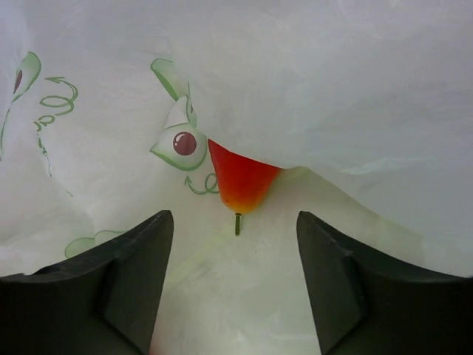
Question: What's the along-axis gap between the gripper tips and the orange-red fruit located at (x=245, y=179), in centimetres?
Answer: The orange-red fruit located at (x=245, y=179): 7.0 centimetres.

